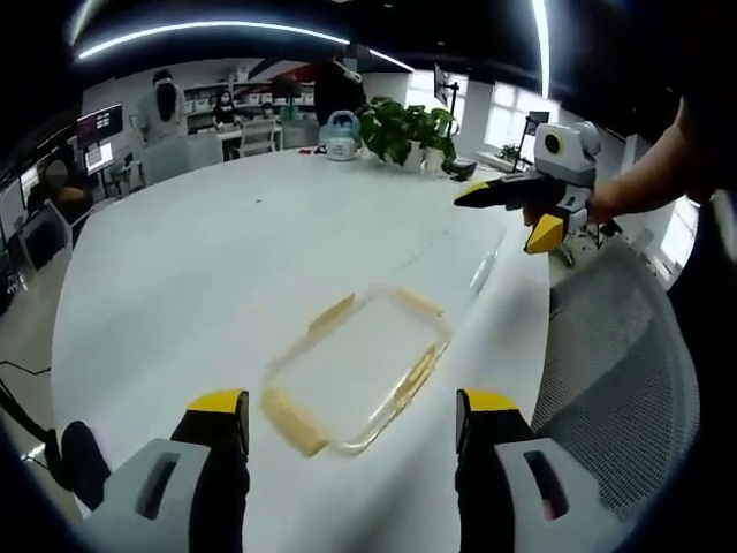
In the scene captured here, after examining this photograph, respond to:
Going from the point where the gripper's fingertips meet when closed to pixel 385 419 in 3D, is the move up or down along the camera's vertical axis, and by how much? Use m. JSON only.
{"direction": "down", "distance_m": 0.061}

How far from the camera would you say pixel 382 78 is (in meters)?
4.91

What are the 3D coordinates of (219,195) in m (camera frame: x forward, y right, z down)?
(0.521, -0.367, -0.213)

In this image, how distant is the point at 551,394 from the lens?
19.2 centimetres

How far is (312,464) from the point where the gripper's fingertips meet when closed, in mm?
88

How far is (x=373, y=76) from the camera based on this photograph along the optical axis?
16.320ft

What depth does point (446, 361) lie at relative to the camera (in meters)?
0.22

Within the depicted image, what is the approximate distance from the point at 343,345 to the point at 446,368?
0.10 metres

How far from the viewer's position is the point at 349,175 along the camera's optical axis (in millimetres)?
707

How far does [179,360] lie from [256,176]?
25.00 inches

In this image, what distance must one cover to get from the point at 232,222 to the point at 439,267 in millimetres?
370

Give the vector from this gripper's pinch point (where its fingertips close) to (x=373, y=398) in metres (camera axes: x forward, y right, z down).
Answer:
(0.060, 0.011, 0.048)

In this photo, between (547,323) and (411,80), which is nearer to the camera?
(547,323)

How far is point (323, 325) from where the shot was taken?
8.59 inches

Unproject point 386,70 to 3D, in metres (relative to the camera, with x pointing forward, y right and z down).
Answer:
(4.711, 0.624, -5.513)

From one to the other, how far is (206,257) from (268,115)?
5118 millimetres

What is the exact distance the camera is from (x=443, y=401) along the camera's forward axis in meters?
0.18

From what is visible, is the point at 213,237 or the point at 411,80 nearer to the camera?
the point at 213,237

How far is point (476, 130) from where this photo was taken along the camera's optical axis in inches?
177.86

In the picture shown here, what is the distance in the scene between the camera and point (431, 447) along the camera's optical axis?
0.494 ft

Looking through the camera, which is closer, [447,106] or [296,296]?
[296,296]

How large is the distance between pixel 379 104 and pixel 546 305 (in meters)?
0.79

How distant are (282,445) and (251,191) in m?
0.57

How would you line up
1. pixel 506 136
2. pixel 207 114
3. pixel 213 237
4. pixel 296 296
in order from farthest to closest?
pixel 506 136 → pixel 207 114 → pixel 213 237 → pixel 296 296

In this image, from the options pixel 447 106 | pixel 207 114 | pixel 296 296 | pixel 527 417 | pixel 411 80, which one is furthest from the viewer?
pixel 411 80

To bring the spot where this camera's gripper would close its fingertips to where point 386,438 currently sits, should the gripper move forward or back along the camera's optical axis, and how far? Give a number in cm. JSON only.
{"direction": "forward", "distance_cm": 3.2}

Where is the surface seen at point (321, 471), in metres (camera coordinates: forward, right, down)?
(0.130, -0.029, 0.136)
